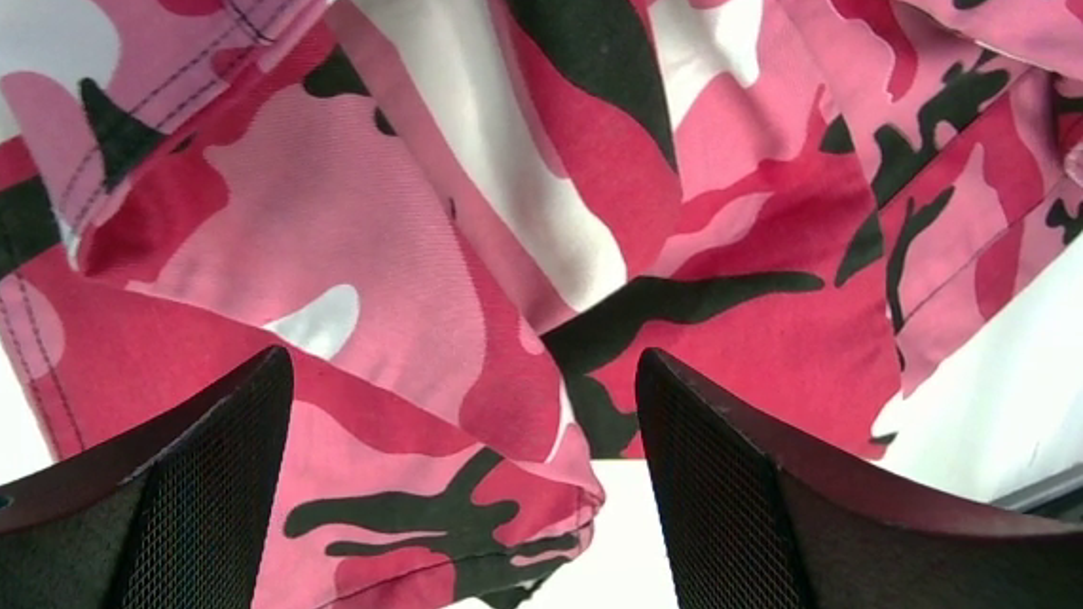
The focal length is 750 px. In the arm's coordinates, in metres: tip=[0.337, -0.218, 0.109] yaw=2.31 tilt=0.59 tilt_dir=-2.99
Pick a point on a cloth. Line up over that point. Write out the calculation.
Cloth: at (452, 109)
Spot straight below the gripper: (394, 276)
Offset right in the picture ≈ 0.026 m
Offset up in the picture ≈ 0.036 m
Picture right, in the arm's axes = (cos(yaw), sin(yaw)) = (cos(2.31), sin(2.31)) = (-0.674, 0.739)
Picture up, in the arm's axes = (-sin(yaw), cos(yaw)) = (-0.739, -0.674)
Move = offset right × picture right + offset up × picture up = 0.026 × (-0.674, 0.739) + 0.036 × (-0.739, -0.674) = (-0.044, -0.005) m
Target = tip + move = (0.337, -0.218) + (-0.044, -0.005) = (0.293, -0.223) m
Length of the move = √((-0.044)² + (-0.005)²) = 0.044 m
Lined up to begin with (within 0.02 m)? 0.044 ≥ 0.02, so no
